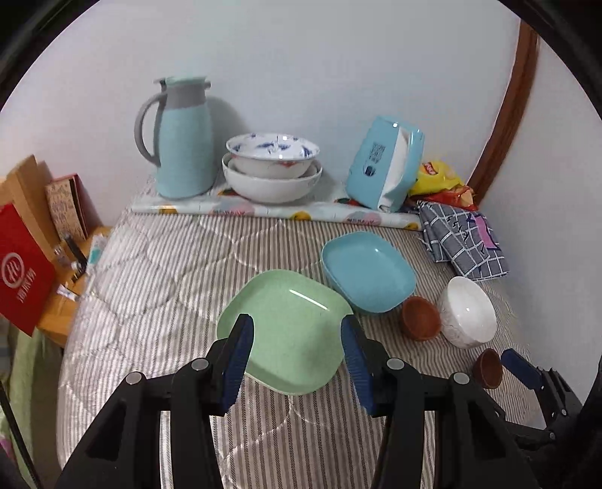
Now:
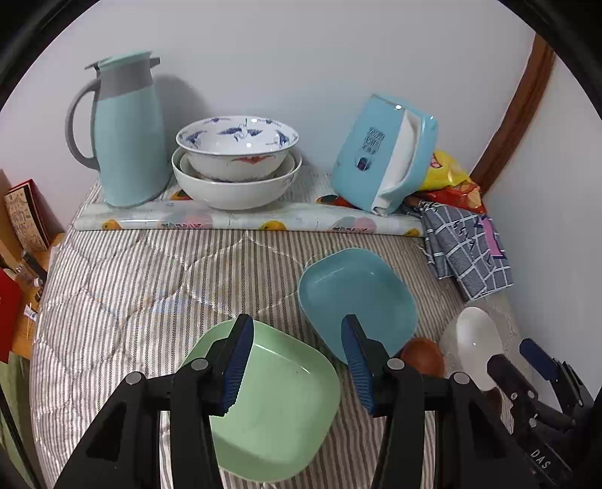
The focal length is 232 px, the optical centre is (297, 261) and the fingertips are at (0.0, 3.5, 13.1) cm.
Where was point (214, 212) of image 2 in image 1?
[254, 204]
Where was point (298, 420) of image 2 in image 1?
[319, 349]
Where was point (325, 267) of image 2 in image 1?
[341, 244]
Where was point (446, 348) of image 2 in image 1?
[441, 306]
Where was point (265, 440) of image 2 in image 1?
[290, 366]
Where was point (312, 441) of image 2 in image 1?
[330, 365]
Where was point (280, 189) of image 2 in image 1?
[307, 188]
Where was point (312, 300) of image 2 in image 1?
[332, 266]
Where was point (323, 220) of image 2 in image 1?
[339, 212]
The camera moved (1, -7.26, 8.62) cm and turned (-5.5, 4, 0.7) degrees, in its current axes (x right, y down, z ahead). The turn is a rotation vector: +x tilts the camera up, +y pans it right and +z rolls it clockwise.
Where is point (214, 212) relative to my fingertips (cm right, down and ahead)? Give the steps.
In image 1: (254, 204)
Lens distortion: small
With the camera's turn undone = (254, 204) rotated by (5.5, -4, -0.7) degrees = (235, 179)
Shift in y = 179 - 212 = -33 px
Pixels from centre = 179 - 261 = -82 px
Depth = (focal length * move down - pixels from centre * move ahead) / shift = (232 * (-7.26) - (-82) * 8.62) / (-33) = (-1684.32 - (-706.84)) / (-33) = -977.48 / (-33) = 29.6 cm
Right of the camera: about -11.2 cm
Down from the camera: about -6.6 cm
Offset = (right, down, depth) - fingertips = (-11.2, -6.6, 29.6) - (0.0, 3.5, 13.1) = (-11.2, -10.1, 16.5) cm
Would the fingertips close on that exact spot? no
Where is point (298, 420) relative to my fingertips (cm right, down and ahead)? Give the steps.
In image 1: (319, 349)
Lens distortion: too large to triangulate
Depth by eye: about 18.7 cm
Right of the camera: about 0.1 cm
Down from the camera: about 15.5 cm
Offset = (right, down, depth) - fingertips = (0.1, 15.5, 18.7) - (0.0, 3.5, 13.1) = (0.1, 12.0, 5.6) cm
Would the fingertips close on that exact spot? no
